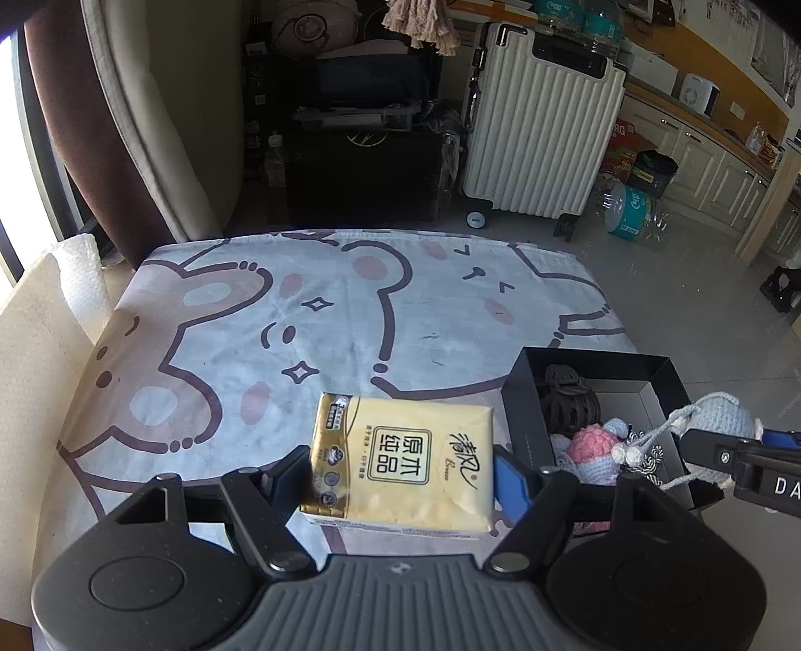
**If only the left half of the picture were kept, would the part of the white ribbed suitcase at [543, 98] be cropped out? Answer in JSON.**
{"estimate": "yes"}

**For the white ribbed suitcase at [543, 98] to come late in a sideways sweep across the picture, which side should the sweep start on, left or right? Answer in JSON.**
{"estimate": "left"}

